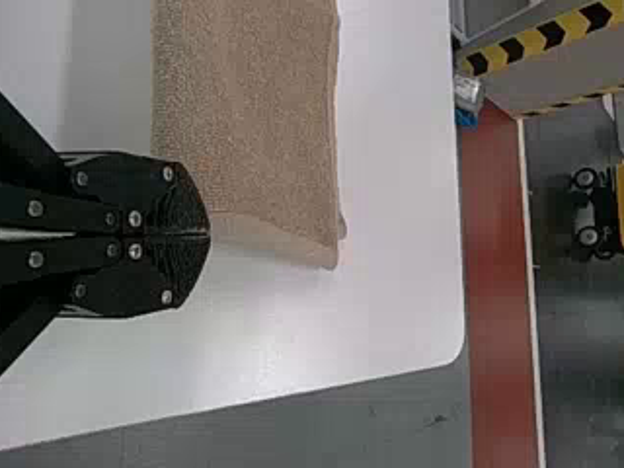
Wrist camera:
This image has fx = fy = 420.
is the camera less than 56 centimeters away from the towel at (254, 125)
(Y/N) Y
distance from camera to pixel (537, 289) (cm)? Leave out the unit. 278.9
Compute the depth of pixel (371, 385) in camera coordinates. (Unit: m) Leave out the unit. 1.532
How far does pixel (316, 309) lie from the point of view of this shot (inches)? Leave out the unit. 12.6
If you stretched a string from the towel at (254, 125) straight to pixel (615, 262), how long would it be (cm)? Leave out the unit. 553.5
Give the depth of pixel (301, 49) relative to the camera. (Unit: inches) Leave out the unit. 12.6
